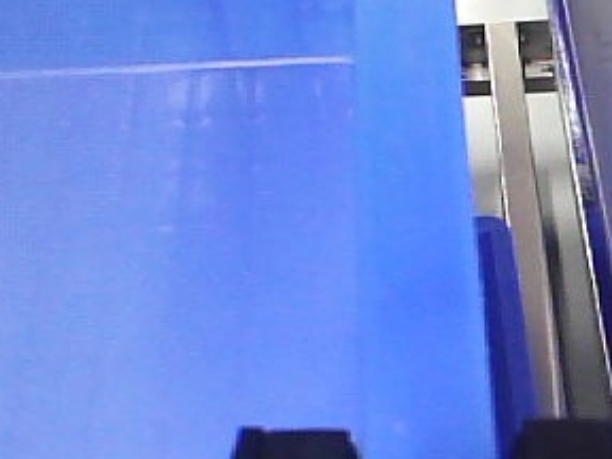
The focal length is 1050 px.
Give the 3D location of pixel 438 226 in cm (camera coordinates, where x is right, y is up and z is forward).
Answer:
(1.4, 0.0, 11.2)

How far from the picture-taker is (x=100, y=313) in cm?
29.0

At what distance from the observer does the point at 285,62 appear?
35.4cm

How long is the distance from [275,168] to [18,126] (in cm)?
7.8

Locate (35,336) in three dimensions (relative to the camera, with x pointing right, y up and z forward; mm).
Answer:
(-70, -28, 287)

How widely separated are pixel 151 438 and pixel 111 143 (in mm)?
95

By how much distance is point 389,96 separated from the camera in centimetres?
12.3

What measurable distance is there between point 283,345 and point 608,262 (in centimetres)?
13.1

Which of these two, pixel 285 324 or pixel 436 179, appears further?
pixel 285 324

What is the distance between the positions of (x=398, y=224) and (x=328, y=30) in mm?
245

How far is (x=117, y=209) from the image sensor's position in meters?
0.32

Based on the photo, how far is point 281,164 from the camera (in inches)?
12.81

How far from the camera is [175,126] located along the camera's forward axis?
1.084 ft

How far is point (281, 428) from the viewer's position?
323mm

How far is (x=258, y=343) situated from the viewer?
0.979ft

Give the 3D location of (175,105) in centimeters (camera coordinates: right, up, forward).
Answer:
(-4.1, 4.0, 34.2)

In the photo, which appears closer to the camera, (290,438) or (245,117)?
(290,438)

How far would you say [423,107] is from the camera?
0.413ft

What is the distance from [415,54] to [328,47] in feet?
0.75

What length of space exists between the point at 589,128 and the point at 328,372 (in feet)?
0.52
